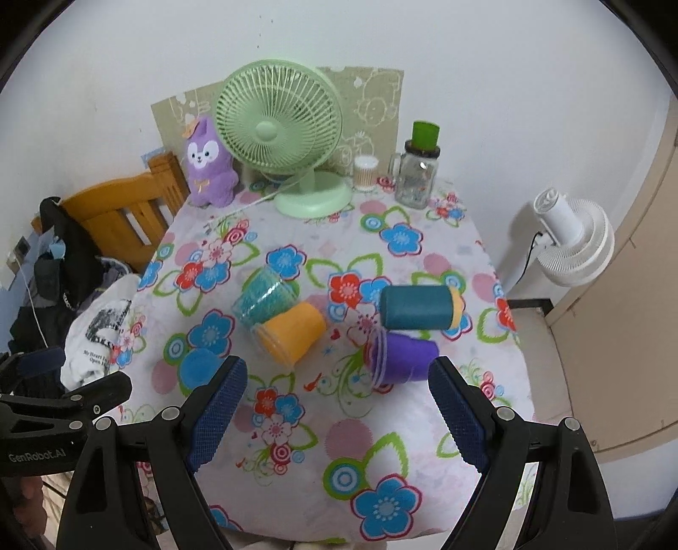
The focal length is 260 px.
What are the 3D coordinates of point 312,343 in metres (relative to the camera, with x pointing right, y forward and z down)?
(-0.034, 0.364, 0.077)

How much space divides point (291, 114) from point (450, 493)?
552mm

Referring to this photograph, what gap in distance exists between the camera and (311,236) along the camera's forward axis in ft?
1.61

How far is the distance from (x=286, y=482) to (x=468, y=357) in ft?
0.99

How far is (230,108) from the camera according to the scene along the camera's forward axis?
30.3 cm

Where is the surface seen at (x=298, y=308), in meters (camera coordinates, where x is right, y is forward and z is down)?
(-0.050, 0.339, 0.024)

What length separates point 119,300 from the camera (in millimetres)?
547

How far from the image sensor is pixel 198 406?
0.246ft

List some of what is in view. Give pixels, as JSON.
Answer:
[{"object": "white fan", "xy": [568, 236]}]

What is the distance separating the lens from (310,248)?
47.2cm

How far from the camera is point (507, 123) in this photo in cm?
45.5

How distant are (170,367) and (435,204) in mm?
622

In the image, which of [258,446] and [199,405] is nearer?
[199,405]

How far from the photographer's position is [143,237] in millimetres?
745

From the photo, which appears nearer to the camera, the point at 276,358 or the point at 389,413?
the point at 389,413

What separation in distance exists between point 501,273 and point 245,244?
0.97m

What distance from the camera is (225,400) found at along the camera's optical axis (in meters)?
0.09

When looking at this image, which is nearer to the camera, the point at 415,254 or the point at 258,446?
the point at 258,446
